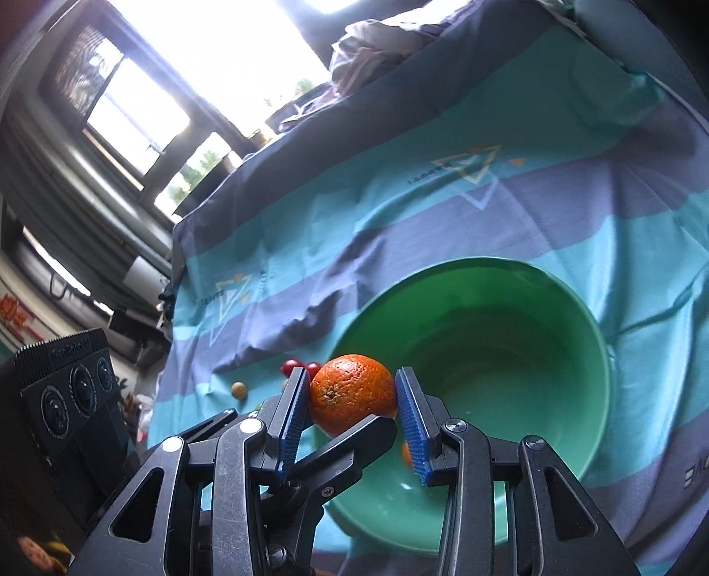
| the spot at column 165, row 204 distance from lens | 1.26 meters |
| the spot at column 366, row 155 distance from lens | 0.52 meters |
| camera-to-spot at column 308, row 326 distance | 0.35 meters |
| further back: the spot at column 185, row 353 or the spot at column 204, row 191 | the spot at column 204, row 191 |
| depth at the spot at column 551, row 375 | 0.17 meters |
